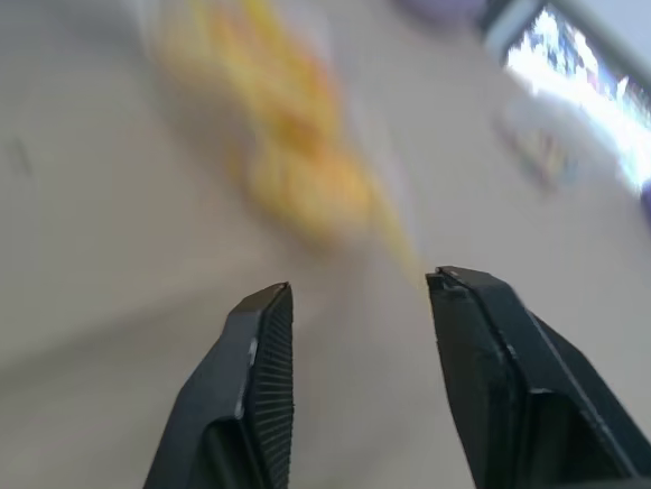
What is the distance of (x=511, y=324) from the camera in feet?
0.22

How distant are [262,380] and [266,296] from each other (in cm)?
2.5

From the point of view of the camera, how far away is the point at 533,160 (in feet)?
1.39

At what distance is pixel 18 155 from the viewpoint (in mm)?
168

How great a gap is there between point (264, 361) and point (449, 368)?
3.7 cm

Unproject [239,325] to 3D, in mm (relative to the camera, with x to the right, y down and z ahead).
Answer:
(-15, 14, 76)

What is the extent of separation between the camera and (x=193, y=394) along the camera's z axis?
6.5 centimetres

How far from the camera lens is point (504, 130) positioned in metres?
0.43

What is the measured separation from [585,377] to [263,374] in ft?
0.16

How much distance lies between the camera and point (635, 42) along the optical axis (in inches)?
23.16

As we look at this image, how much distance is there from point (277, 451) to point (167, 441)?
0.065 feet

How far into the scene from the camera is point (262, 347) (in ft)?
0.24

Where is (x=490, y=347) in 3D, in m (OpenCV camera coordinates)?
(0.025, 0.016, 0.068)

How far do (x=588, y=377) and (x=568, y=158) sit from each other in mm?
475

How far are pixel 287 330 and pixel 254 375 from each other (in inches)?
1.13

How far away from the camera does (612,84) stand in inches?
24.50

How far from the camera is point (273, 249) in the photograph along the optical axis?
20.8 centimetres

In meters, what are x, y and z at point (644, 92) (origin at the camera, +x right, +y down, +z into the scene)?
(0.429, -0.204, 0.593)
